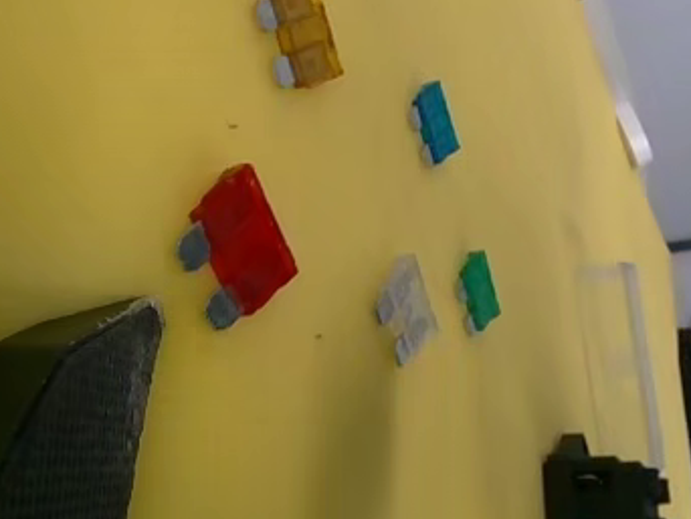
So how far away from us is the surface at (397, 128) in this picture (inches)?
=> 7.2 inches
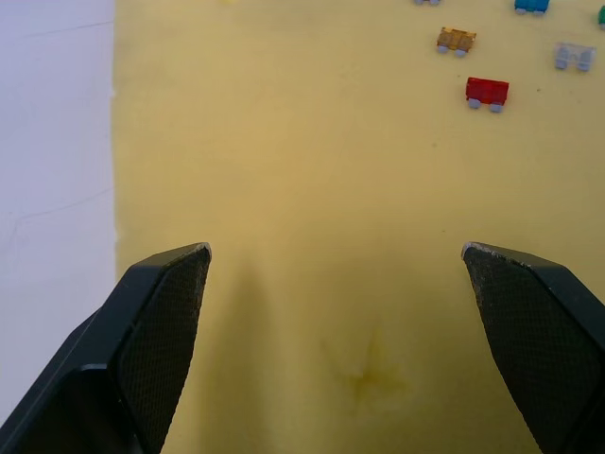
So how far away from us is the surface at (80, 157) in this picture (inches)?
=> 6.7 inches
